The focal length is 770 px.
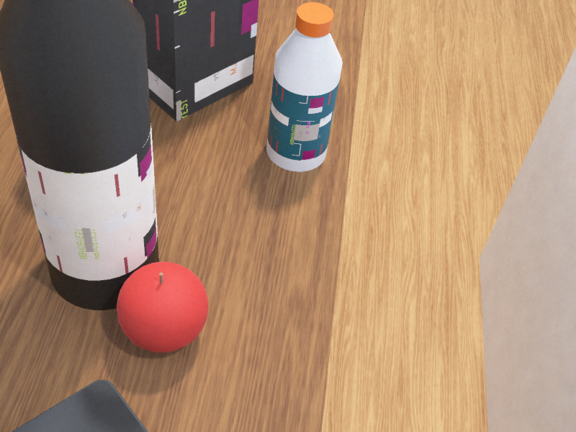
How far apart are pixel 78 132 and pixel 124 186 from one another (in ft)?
0.204

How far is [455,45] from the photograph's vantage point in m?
2.049

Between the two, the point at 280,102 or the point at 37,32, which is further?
the point at 280,102

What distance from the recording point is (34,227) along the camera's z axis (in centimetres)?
65.0

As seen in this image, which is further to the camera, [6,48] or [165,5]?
[165,5]

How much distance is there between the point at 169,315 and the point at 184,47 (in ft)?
0.879

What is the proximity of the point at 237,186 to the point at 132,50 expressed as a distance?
0.270 m

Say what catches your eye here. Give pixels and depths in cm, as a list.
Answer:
- bottle (304, 91): 64.9 cm

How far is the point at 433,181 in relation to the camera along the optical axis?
1706 millimetres

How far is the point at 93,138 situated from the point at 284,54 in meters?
0.229

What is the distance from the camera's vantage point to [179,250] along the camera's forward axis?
0.648 meters

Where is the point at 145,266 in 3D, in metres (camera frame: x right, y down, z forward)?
(-0.106, 0.037, 0.571)

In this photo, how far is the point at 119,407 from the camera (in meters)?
0.543

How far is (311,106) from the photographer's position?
2.169 feet

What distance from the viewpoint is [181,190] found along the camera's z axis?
0.693 m

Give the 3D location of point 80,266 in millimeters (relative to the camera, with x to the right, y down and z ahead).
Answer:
(-152, 37, 561)

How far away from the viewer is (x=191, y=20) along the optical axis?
676 millimetres

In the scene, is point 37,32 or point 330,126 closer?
point 37,32
